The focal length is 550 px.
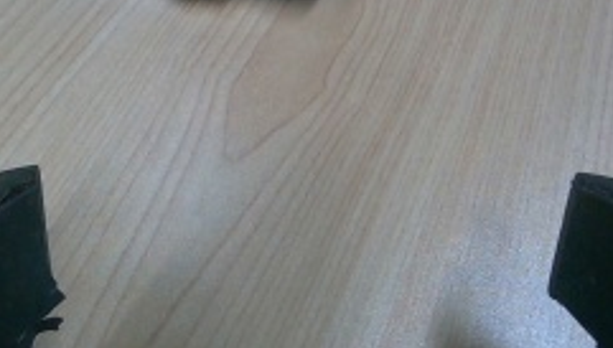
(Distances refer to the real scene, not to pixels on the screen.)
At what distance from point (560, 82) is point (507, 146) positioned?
0.029 m

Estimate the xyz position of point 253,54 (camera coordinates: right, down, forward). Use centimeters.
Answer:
(-1.5, -3.3, 15.4)

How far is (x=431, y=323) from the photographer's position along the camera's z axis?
115mm

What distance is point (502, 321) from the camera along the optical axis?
0.116 m

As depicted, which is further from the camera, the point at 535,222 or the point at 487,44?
the point at 487,44

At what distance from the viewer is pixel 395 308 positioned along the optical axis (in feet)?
0.380

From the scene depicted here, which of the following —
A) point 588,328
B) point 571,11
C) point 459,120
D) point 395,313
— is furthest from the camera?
point 571,11

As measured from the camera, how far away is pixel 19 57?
5.85 inches

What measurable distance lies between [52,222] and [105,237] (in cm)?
1.3

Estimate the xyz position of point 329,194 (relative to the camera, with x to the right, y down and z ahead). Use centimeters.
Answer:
(0.5, 0.5, 13.0)

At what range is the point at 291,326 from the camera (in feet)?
0.367

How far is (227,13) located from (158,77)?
0.102 ft

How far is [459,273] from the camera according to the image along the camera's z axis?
0.398ft

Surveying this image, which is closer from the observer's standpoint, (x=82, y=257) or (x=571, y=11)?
(x=82, y=257)

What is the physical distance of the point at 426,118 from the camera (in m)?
0.144

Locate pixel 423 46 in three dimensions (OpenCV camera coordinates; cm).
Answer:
(3.2, -3.6, 15.9)

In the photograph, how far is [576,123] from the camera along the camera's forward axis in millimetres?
147

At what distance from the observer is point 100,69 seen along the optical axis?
14.7cm

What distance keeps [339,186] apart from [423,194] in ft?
0.064

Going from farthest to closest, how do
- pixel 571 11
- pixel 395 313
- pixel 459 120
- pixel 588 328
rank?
pixel 571 11 → pixel 459 120 → pixel 395 313 → pixel 588 328

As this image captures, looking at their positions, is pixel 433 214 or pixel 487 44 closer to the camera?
pixel 433 214

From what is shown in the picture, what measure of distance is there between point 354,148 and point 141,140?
5.3 centimetres
